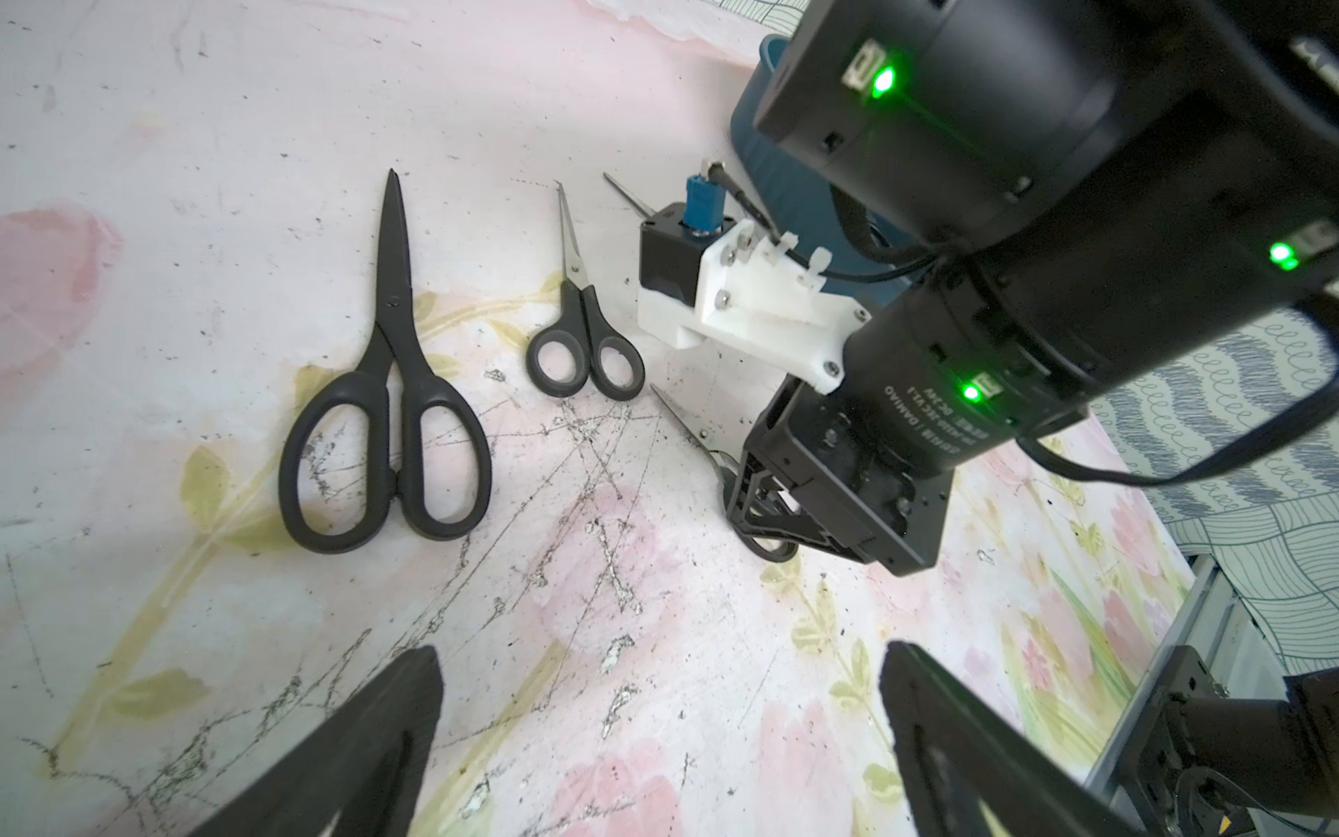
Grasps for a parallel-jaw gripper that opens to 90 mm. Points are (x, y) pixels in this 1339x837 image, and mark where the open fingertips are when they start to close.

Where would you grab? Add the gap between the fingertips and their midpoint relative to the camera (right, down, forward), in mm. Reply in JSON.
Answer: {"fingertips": [[260, 478], [501, 451]], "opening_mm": 83, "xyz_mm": [-106, 21, 187]}

